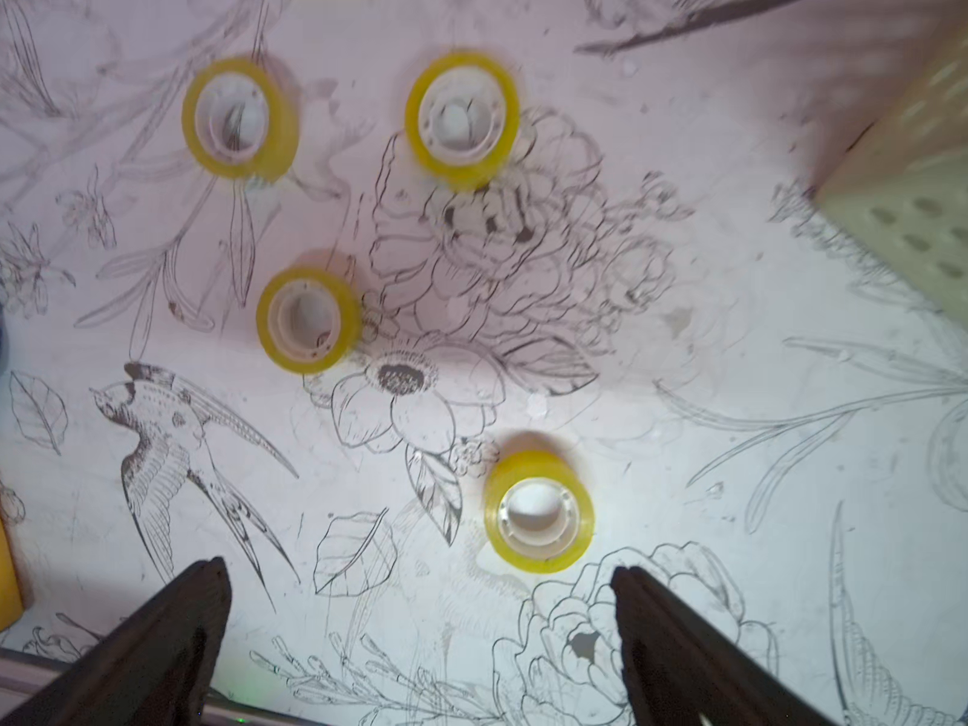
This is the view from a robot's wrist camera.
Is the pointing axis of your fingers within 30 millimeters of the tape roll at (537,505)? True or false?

false

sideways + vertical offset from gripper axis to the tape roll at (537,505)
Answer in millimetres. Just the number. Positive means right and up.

55, -61

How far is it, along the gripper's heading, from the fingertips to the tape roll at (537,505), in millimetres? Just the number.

83

